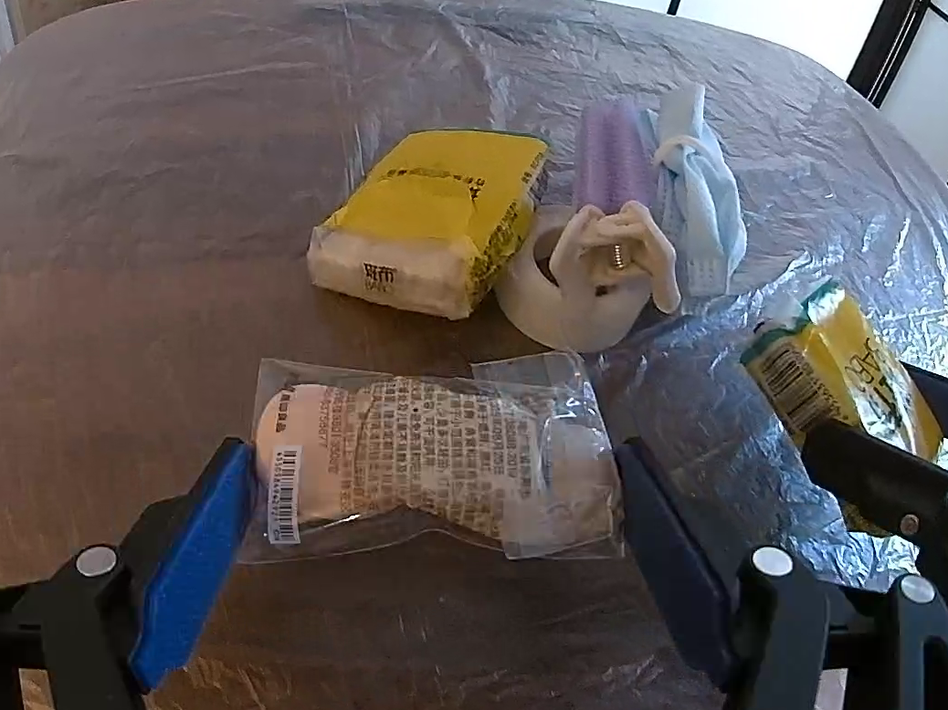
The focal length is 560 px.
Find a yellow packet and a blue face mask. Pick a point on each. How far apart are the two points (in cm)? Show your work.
Yellow packet: pixel (443, 211), depth ≈ 16.2 cm
Blue face mask: pixel (697, 207), depth ≈ 15.0 cm
Offset in the image plane ≈ 7.5 cm
Depth offset = 16.2 − 15.0 = 1.2 cm
Distance = √(offset in the image plane² + depth offset²) = √(7.5² + 1.2²) = 7.6 cm
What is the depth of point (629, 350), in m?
0.17
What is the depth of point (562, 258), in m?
0.15
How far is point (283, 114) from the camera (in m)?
0.24
